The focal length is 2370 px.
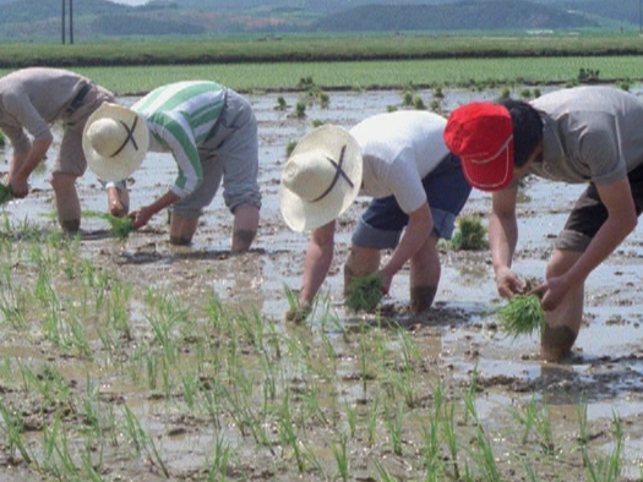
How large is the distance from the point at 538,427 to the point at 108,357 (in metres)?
2.96

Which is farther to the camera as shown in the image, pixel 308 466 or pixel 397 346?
pixel 397 346

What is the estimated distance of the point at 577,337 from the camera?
10.5m

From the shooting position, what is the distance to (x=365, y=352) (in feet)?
33.0

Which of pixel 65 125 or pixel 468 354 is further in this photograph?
pixel 65 125

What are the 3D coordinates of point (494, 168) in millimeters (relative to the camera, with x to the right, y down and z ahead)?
(631, -266, 8641)

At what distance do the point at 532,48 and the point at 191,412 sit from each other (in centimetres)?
6019

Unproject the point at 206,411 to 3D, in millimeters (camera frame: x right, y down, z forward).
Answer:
(-420, 623, 8630)

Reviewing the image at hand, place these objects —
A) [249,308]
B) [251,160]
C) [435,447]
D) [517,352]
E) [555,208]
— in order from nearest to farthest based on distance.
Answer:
[435,447], [517,352], [249,308], [251,160], [555,208]

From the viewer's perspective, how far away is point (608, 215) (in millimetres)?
9442

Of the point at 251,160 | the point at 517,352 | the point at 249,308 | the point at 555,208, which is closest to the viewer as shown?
the point at 517,352

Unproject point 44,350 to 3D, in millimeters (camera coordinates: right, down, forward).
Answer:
(-1228, 486, 10503)

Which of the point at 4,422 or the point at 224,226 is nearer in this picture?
the point at 4,422

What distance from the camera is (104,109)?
1435cm

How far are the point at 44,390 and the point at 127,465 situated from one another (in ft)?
4.72

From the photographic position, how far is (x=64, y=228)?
17.0 meters

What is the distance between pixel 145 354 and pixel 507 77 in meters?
36.8

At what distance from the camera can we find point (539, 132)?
8667mm

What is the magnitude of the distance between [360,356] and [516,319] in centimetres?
104

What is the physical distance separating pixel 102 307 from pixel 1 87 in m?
4.19

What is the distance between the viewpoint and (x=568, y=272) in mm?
9155

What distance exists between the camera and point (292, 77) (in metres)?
51.0

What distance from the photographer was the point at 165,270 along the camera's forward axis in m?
14.2
